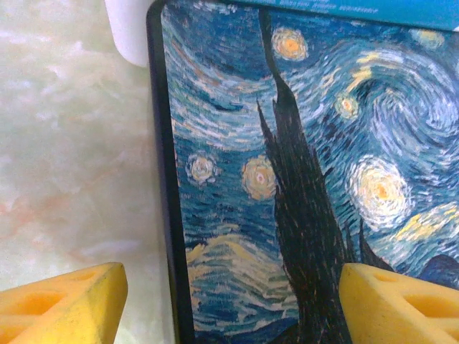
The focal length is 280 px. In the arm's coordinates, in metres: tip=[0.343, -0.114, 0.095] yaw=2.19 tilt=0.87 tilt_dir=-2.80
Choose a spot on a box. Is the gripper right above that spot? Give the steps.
Box: pixel (323, 143)
Where the gripper would land: (232, 259)
Offset right in the image ≈ 0.037 m
Offset up in the image ≈ 0.047 m
Image right, in the arm's axes = (cos(yaw), sin(yaw)) = (cos(2.19), sin(2.19)) = (-0.580, 0.814)
Image up, in the arm's axes = (-sin(yaw), cos(yaw)) = (-0.814, -0.580)
Move = offset right × image right + offset up × image up = 0.037 × (-0.580, 0.814) + 0.047 × (-0.814, -0.580) = (-0.060, 0.003) m
Goal = tip + move = (0.343, -0.114) + (-0.060, 0.003) = (0.283, -0.111) m
Length of the move = √((-0.060)² + 0.003²) = 0.060 m
Lined up (within 0.02 m)? 0.060 ≥ 0.02, so no
